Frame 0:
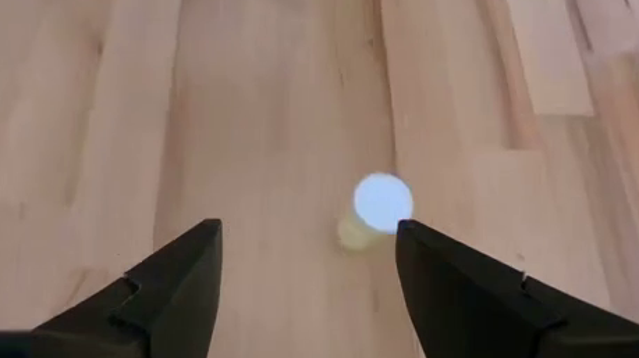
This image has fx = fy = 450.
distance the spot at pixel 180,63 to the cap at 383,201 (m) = 0.16
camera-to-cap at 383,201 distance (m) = 0.20
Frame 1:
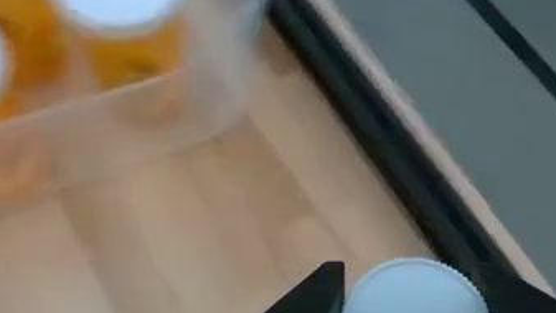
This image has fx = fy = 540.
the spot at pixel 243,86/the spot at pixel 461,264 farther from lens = spot at pixel 243,86
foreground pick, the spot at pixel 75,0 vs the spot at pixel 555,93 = spot at pixel 75,0
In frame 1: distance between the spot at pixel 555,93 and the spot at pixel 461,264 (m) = 1.23
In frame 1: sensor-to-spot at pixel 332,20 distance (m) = 0.29
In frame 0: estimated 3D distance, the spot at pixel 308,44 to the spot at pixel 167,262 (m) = 0.25
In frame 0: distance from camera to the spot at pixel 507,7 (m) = 0.34
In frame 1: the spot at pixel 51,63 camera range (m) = 0.27
